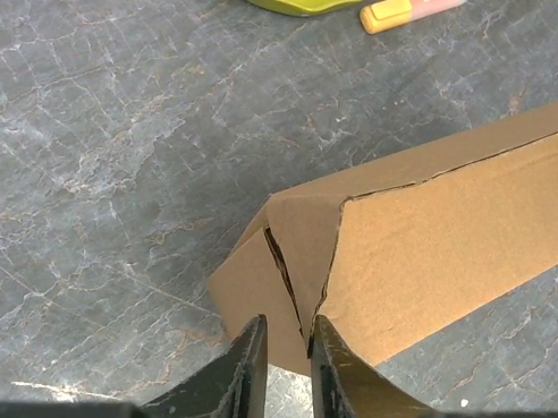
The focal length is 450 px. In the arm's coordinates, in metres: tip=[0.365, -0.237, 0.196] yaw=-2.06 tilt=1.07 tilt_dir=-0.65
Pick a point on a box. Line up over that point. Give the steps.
Box: pixel (394, 245)
Where the gripper would land: (218, 334)
Error right in the image ≈ 0.041 m
Error up in the image ≈ 0.030 m
Image right, in the arm's axes = (cos(yaw), sin(yaw)) = (cos(-2.06), sin(-2.06)) = (-0.470, -0.883)
Image up, in the arm's axes = (-sin(yaw), cos(yaw)) = (0.883, -0.470)
Move = error right × image right + error up × image up = 0.041 × (-0.470, -0.883) + 0.030 × (0.883, -0.470) = (0.007, -0.050) m
Target = tip + move = (0.365, -0.237) + (0.007, -0.050) = (0.372, -0.287) m
Length of the move = √(0.007² + (-0.050)²) = 0.050 m
Already lined up (within 0.02 m)? 0.050 ≥ 0.02, so no
